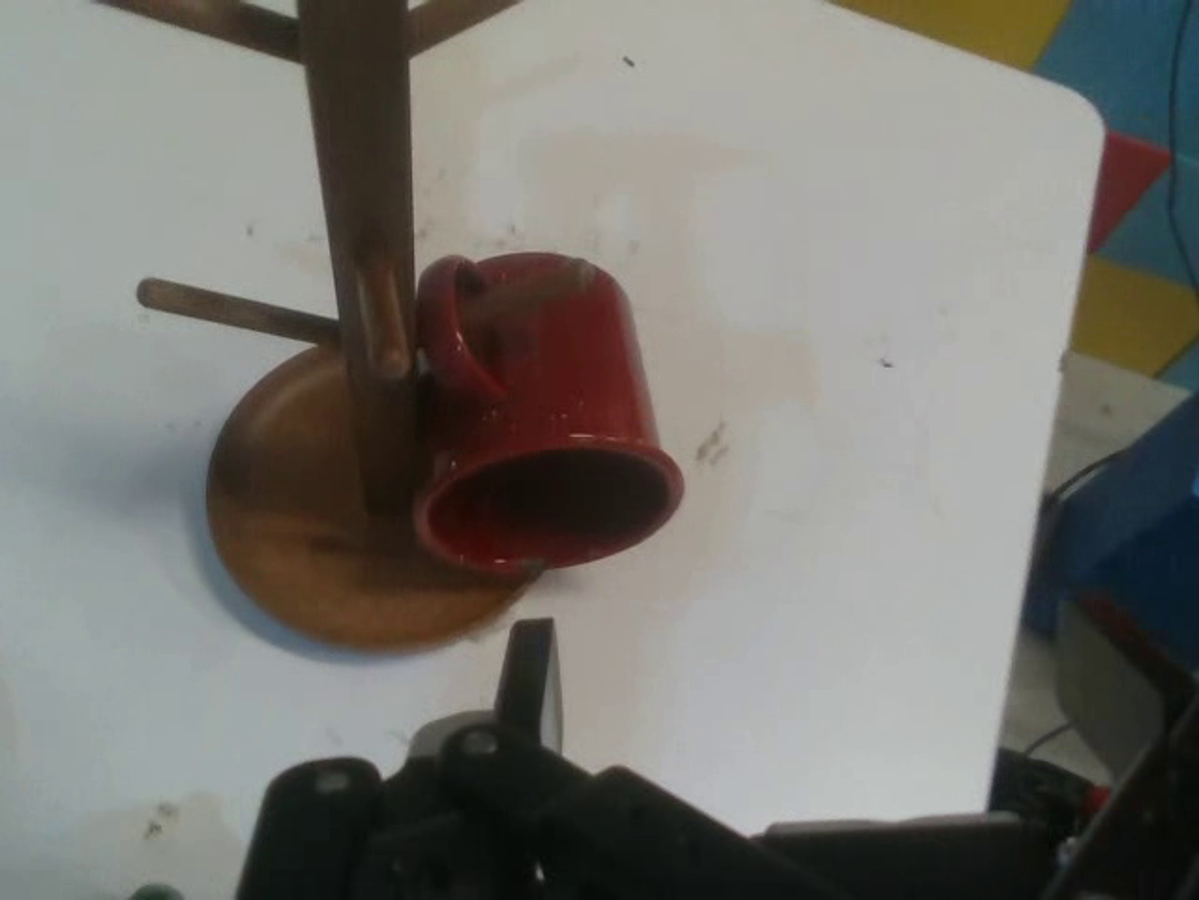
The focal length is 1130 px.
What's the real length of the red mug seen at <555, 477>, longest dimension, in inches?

5.0

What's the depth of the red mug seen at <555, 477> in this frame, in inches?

18.7

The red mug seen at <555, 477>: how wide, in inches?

3.2

